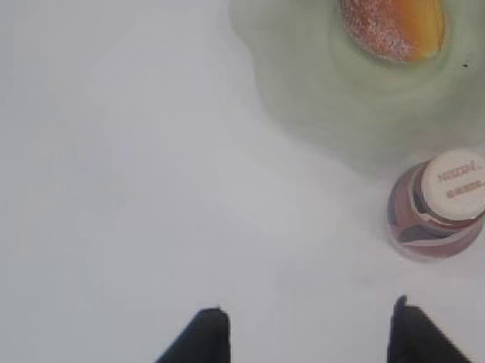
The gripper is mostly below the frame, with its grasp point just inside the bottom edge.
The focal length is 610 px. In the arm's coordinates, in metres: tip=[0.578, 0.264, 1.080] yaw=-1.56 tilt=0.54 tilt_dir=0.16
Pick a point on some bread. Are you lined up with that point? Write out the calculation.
Bread: pixel (389, 0)
Going straight down, the gripper lands at: (342, 311)
Gap right in the image: about 0.031 m
Gap up in the image: about 0.201 m
Image right, in the arm's axes = (cos(yaw), sin(yaw)) = (cos(-1.56), sin(-1.56)) = (0.011, -1.000)
Image up, in the arm's axes = (-sin(yaw), cos(yaw)) = (1.000, 0.011)
Move = gap right * image right + gap up * image up = 0.031 * (0.011, -1.000) + 0.201 * (1.000, 0.011) = (0.201, -0.029) m
Goal = tip + move = (0.578, 0.264) + (0.201, -0.029) = (0.779, 0.235) m
Length of the move = sqrt(0.201^2 + (-0.029)^2) = 0.203 m
Lined up (within 0.02 m)? 0.203 >= 0.02, so no
